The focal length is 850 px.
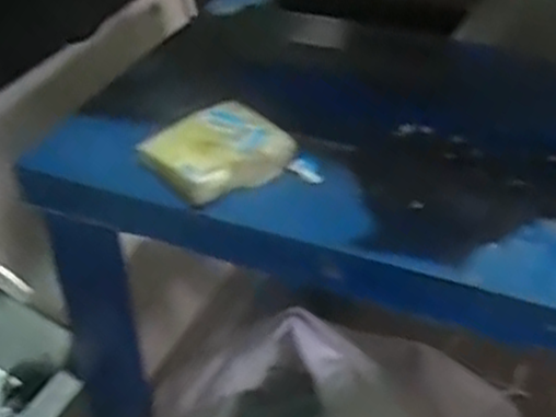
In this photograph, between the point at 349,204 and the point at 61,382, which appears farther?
the point at 61,382

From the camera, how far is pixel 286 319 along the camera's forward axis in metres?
0.777

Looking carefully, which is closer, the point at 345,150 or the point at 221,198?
the point at 221,198

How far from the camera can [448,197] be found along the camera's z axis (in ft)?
2.118

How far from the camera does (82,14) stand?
3.353 ft

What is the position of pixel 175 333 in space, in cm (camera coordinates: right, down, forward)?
(-15.6, 19.0, 127.9)

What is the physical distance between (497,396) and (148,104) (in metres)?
0.481

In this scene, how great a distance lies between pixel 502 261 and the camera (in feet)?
1.923

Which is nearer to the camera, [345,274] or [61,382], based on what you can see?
[345,274]

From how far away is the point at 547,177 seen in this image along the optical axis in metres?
0.649

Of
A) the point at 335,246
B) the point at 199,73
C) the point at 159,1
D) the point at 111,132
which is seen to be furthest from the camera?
the point at 159,1

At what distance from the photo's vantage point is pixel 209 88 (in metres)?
0.841

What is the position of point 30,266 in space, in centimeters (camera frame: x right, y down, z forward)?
(-27.8, 6.5, 94.0)

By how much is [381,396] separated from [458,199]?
0.226 meters

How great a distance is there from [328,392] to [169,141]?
0.896ft

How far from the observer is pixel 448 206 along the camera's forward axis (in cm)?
64.1

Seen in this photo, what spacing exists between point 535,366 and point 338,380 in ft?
1.171

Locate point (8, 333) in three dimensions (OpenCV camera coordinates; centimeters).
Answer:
(-34.8, 16.1, 107.5)

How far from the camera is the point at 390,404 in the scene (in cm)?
77.9

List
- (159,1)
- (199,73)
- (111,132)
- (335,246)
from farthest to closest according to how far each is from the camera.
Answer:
(159,1) → (199,73) → (111,132) → (335,246)

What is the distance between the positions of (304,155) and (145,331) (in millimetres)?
638

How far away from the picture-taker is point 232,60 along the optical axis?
85.2 cm

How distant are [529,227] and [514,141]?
7.4 centimetres
